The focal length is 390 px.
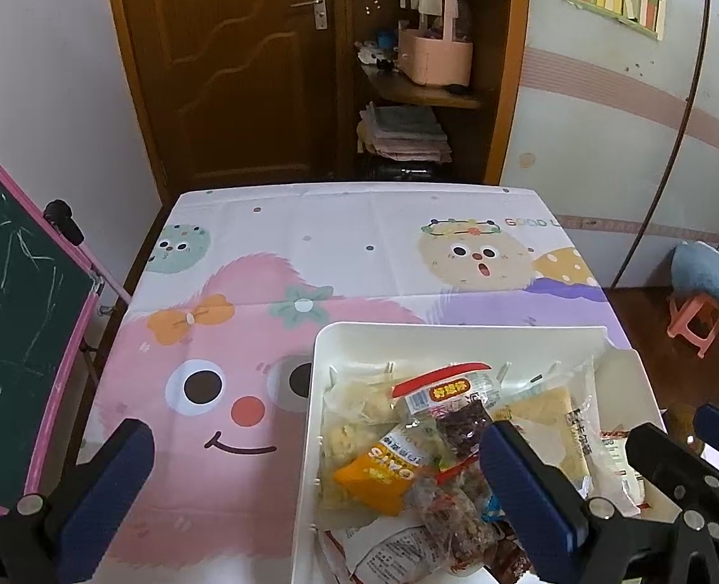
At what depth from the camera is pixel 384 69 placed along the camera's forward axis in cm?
112.7

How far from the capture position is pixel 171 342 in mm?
403

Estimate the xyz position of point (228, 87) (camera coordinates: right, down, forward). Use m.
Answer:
(-0.498, -0.828, 1.336)

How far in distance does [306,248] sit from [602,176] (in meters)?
1.08

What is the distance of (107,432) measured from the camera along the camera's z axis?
0.32m

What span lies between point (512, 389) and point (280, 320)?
267 mm

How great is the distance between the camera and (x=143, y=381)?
0.36 metres

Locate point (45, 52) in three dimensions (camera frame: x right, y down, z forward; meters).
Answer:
(-0.855, -0.716, 0.669)

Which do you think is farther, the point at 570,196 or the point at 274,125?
the point at 274,125

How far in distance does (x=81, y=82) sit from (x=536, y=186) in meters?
1.49

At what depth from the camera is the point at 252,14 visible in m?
1.14

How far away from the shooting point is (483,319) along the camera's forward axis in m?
0.45

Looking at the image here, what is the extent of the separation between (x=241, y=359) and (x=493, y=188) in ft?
1.74

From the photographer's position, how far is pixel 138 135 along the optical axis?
4.450 feet

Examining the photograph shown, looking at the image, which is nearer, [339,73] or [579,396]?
[579,396]

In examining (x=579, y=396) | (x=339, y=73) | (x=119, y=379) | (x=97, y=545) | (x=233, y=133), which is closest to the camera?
(x=97, y=545)

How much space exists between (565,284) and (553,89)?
2.271 ft

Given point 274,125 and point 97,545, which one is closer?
point 97,545

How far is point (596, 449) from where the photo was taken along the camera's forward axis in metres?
0.24

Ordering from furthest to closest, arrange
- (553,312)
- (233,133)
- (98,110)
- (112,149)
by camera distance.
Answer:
(233,133) > (112,149) > (98,110) > (553,312)

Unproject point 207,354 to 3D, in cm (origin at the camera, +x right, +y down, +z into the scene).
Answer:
(-16.4, 6.8, 39.4)

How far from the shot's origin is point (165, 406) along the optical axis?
0.34 metres

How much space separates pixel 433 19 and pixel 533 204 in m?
0.79
